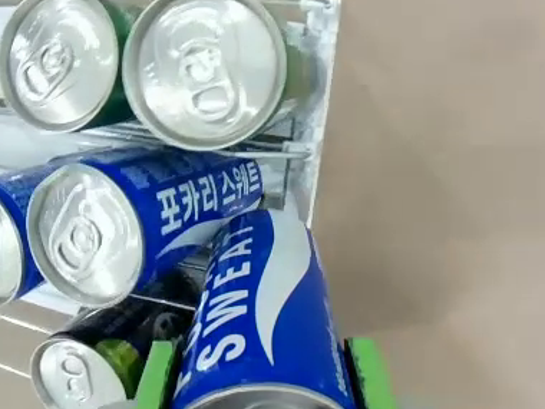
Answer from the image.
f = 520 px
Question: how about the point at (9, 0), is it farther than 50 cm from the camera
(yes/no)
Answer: No

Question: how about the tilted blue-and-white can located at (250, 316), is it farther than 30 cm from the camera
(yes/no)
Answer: No

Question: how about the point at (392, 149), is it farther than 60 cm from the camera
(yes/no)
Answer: No

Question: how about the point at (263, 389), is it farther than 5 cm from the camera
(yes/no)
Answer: Yes

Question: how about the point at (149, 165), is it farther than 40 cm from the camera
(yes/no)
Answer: No

